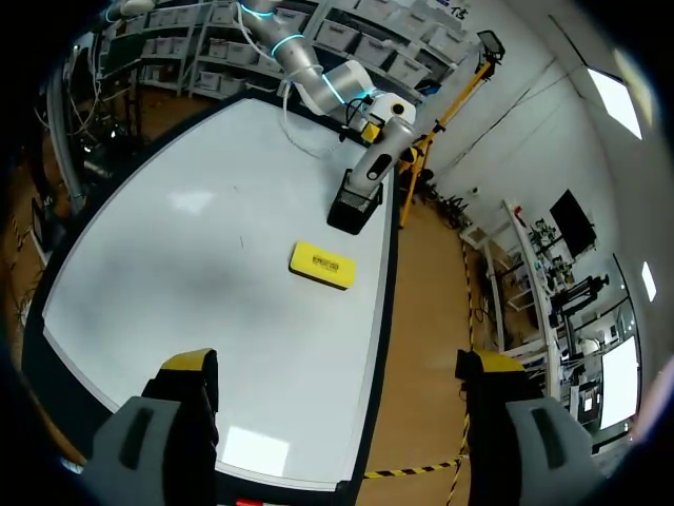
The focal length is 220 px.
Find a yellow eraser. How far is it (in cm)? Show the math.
Location: (312, 263)
Edge pixels: (293, 255), (353, 277)
Size in pixels = √((353 − 293)² + (277 − 255)²) = 64 px
True size ≈ 10.6 cm
Depth = focal length × true size ÷ size in pixels = 220 × 10.6 ÷ 64 = 36.4 cm
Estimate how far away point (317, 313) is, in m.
0.340
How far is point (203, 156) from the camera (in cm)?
38.7
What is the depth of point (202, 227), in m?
0.318
